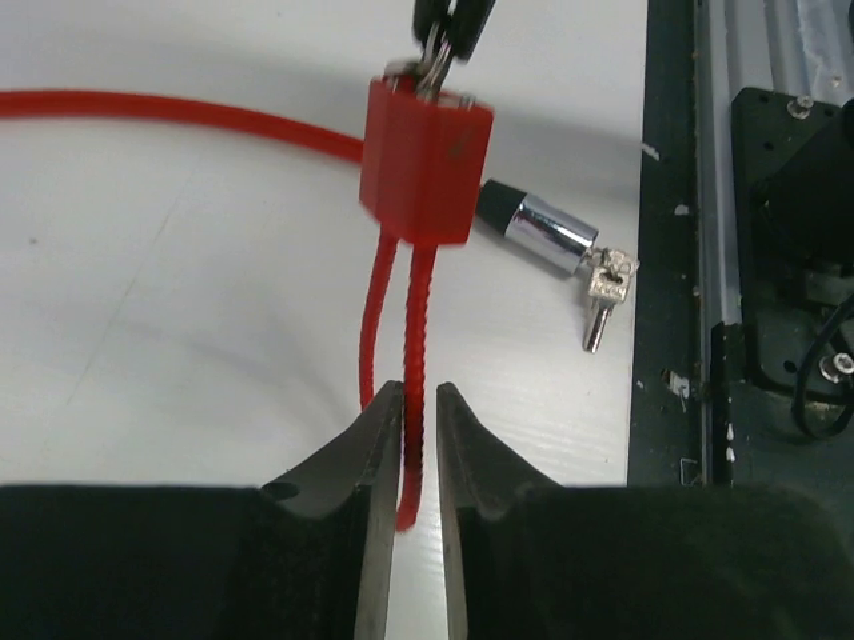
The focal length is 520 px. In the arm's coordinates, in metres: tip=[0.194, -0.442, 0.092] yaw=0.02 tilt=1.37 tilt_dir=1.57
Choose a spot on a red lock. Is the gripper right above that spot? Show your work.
Red lock: at (424, 146)
Spot straight below the gripper: (417, 391)
Gap right in the image ≈ -0.002 m
Gap up in the image ≈ 0.026 m
Image right, in the arm's axes = (cos(yaw), sin(yaw)) = (cos(0.02), sin(0.02)) = (1.000, 0.020)
Image up, in the arm's axes = (-sin(yaw), cos(yaw)) = (-0.020, 1.000)
Move = gap right * image right + gap up * image up = -0.002 * (1.000, 0.020) + 0.026 * (-0.020, 1.000) = (-0.003, 0.026) m
New position = tip + move = (0.194, -0.442) + (-0.003, 0.026) = (0.191, -0.416) m
Distance to move = sqrt((-0.003)^2 + 0.026^2) = 0.026 m
Lined up (within 0.02 m)? 0.026 >= 0.02, so no
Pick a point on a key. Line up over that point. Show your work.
Key: at (611, 276)
Spot straight below the gripper: (417, 391)
Gap right in the image ≈ 0.095 m
Gap up in the image ≈ 0.081 m
Image right, in the arm's axes = (cos(yaw), sin(yaw)) = (cos(0.02), sin(0.02)) = (1.000, 0.020)
Image up, in the arm's axes = (-sin(yaw), cos(yaw)) = (-0.020, 1.000)
Move = gap right * image right + gap up * image up = 0.095 * (1.000, 0.020) + 0.081 * (-0.020, 1.000) = (0.093, 0.083) m
New position = tip + move = (0.194, -0.442) + (0.093, 0.083) = (0.287, -0.359) m
Distance to move = sqrt(0.093^2 + 0.083^2) = 0.125 m
Already lined up (within 0.02 m)? 0.125 >= 0.02, so no
